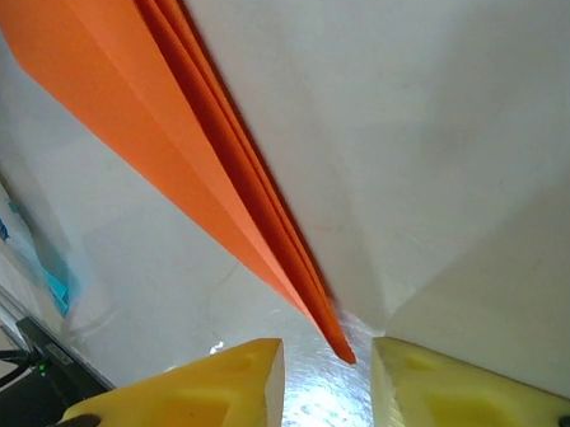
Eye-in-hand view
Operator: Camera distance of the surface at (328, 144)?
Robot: 7.7 centimetres
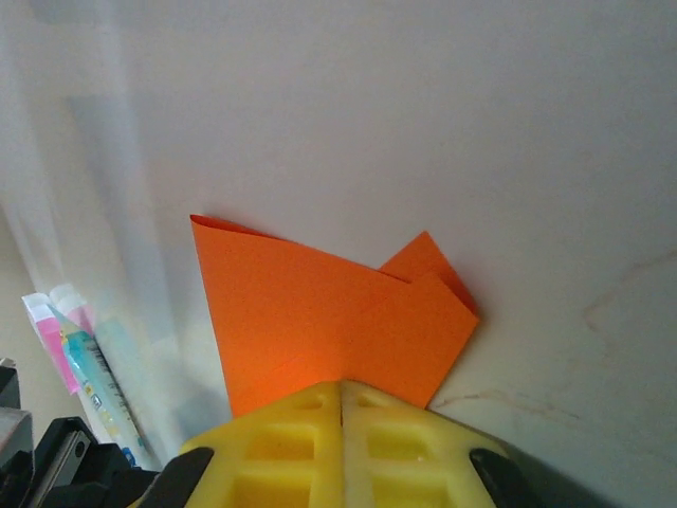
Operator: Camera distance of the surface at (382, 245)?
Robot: 7.2 centimetres
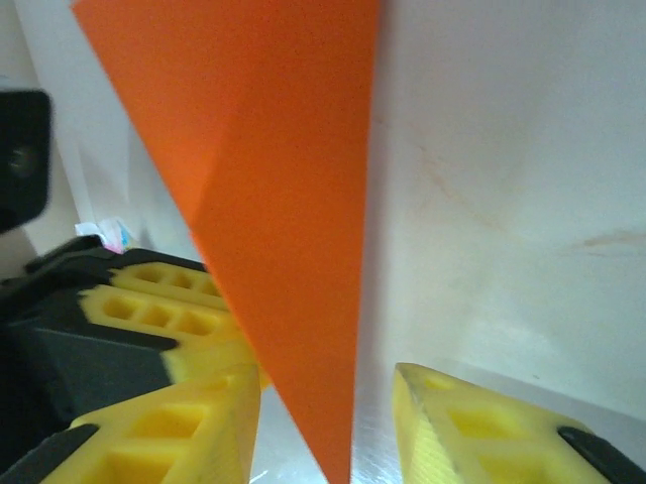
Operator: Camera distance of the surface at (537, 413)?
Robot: 6.7 centimetres
